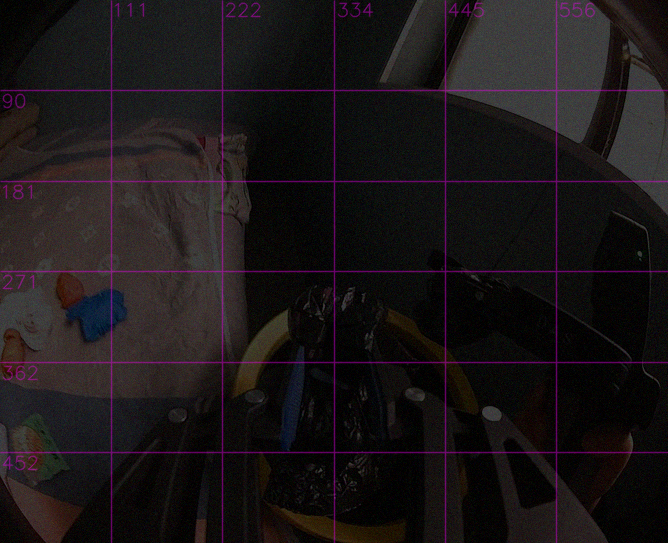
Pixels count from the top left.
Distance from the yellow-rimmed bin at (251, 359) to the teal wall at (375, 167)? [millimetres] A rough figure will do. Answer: 640 mm
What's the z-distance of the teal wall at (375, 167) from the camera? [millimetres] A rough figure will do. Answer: 674 mm
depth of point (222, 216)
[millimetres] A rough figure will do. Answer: 488 mm
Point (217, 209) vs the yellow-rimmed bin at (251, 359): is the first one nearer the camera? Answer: nope
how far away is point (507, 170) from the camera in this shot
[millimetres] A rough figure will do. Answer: 310 mm
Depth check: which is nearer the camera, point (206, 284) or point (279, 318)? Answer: point (279, 318)
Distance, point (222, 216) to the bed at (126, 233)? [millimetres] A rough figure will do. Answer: 209 mm
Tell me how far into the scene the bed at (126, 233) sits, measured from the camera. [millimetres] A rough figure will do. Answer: 342 mm
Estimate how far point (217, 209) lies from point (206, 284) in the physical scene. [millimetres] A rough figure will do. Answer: 223 mm
